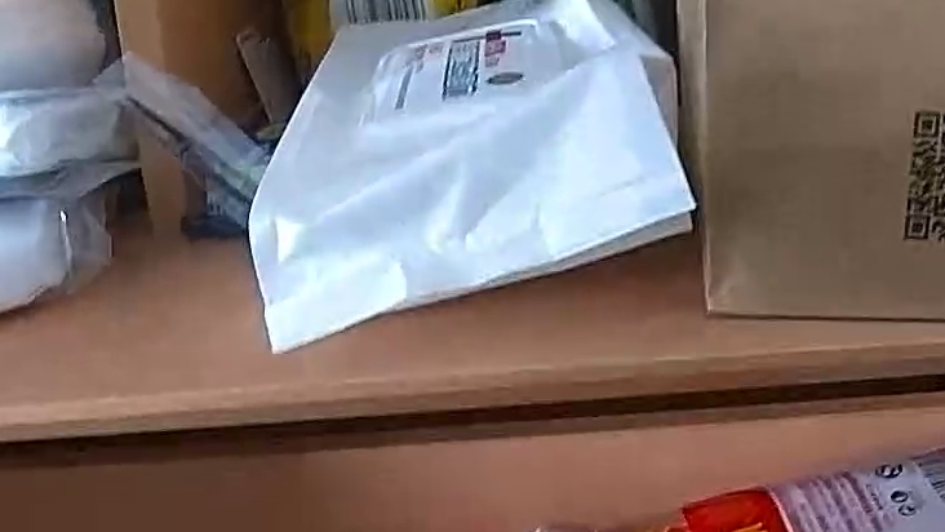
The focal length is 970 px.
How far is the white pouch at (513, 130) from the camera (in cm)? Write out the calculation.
Real span ~ 10.0 cm
Opposite edges: (253, 206), (676, 84)
Span in pixels = sqrt((676 - 253)**2 + (206 - 84)**2) = 440 px
Distance = focal length * real span / span in pixels = 970 * 10.0 / 440 = 22.0 cm
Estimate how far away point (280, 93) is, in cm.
39.8
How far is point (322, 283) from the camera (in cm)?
20.6
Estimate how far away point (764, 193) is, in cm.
21.1
